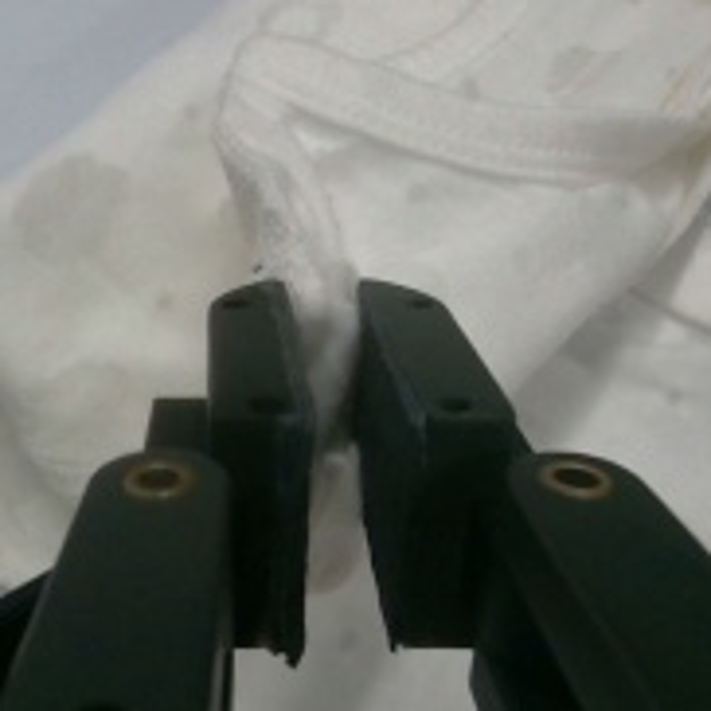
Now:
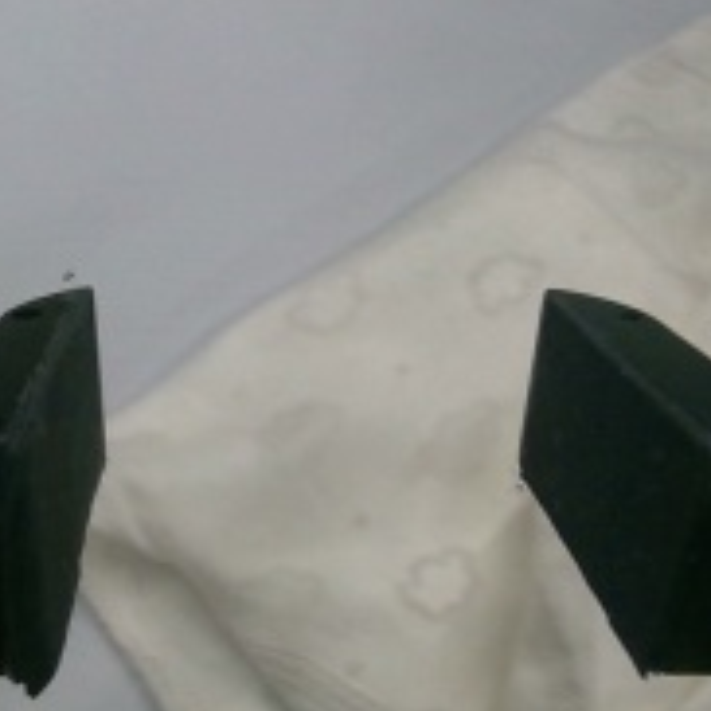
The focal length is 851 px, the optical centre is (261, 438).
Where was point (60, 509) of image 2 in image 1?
on the gripper
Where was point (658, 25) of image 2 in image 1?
out of view
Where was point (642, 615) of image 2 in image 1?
on the gripper
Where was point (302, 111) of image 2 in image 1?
out of view
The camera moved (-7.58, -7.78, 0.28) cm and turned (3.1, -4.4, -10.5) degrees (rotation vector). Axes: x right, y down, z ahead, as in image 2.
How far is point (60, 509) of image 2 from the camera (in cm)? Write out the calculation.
Same point in image 1: it moves with the camera, so can't triangulate
Estimated depth ≈ 9.4 cm
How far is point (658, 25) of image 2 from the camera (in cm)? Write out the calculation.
Same point in image 1: out of view, so can't triangulate
Estimated depth ≈ 28.3 cm
